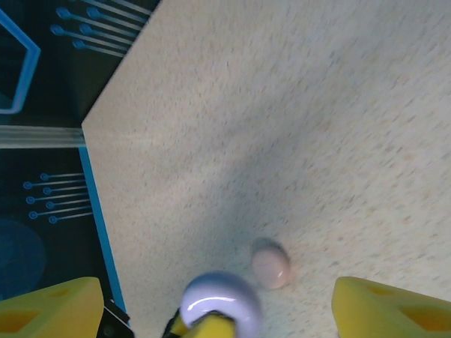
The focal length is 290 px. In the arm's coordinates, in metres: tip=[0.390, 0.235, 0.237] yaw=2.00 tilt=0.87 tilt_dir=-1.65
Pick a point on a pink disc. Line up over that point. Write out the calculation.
Pink disc: at (271, 264)
Where the gripper would land: (407, 206)
Gap right in the picture ~ -0.127 m
Gap up in the picture ~ -0.077 m
Picture right, in the arm's axes = (cos(yaw), sin(yaw)) = (cos(2.00), sin(2.00)) = (-0.416, 0.909)
Picture up, in the arm's axes = (-sin(yaw), cos(yaw)) = (-0.909, -0.416)
Move = gap right * picture right + gap up * picture up = -0.127 * (-0.416, 0.909) + (-0.077) * (-0.909, -0.416) = (0.123, -0.083) m
Goal = tip + move = (0.390, 0.235) + (0.123, -0.083) = (0.513, 0.152) m
Distance to move = sqrt(0.123**2 + (-0.083)**2) = 0.148 m
Lined up before the move (within 0.02 m)? 0.148 >= 0.02, so no
